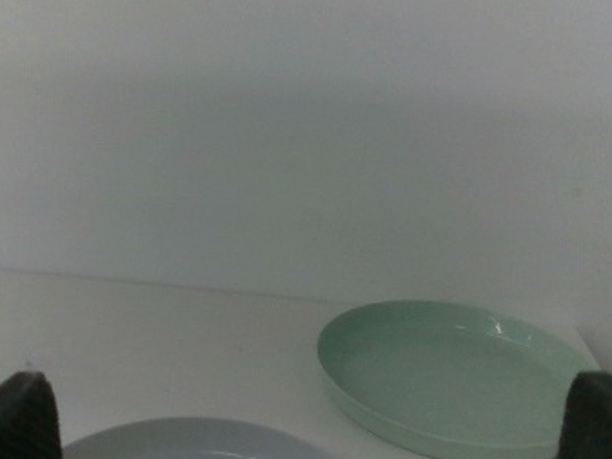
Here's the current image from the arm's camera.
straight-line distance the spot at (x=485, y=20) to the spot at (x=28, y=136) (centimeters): 35.1
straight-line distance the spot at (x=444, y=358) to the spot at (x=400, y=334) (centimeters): 3.8
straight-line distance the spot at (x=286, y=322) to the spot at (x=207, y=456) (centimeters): 18.3
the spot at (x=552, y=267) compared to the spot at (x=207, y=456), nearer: spot at (x=207, y=456)
